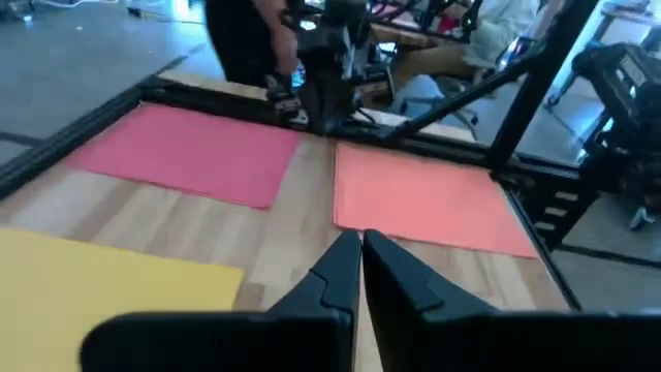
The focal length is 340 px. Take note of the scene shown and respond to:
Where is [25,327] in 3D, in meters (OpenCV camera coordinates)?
(-0.285, 0.128, 0.307)

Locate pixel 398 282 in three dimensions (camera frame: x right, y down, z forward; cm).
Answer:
(1.4, 1.9, 6.9)

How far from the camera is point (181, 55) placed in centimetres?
322.6

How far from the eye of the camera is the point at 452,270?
464mm

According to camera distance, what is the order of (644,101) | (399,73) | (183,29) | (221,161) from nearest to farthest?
1. (221,161)
2. (644,101)
3. (399,73)
4. (183,29)

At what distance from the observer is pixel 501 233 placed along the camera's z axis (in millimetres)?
549

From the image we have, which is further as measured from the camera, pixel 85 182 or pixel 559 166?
pixel 559 166

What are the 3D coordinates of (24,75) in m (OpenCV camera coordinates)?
(-2.228, -0.816, 2.390)

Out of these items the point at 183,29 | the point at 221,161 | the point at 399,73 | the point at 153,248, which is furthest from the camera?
the point at 183,29

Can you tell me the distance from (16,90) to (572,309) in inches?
122.14

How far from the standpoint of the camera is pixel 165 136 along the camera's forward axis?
60.8 cm

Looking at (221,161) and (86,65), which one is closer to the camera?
(221,161)

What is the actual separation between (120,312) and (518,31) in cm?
248.1

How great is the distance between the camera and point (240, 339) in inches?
1.39

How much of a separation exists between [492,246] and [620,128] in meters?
0.503

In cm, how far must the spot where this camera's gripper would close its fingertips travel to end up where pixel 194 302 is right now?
31.0

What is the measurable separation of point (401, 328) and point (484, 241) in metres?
0.513

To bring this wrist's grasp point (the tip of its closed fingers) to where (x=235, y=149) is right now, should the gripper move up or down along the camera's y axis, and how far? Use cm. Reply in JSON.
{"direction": "up", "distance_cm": 9.3}

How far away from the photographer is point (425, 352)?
2.17 inches

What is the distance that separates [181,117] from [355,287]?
27.80 inches

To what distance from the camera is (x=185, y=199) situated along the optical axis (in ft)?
1.596

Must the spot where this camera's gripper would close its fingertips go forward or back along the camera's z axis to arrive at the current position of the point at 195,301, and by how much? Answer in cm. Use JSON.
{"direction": "forward", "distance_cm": 24.7}

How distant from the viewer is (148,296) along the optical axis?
0.352 meters

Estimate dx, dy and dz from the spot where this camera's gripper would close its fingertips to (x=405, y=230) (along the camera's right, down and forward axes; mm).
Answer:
(101, 45, 403)

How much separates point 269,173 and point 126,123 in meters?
0.298

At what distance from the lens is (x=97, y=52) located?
2.960 m

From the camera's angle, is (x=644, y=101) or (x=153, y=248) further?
(x=644, y=101)
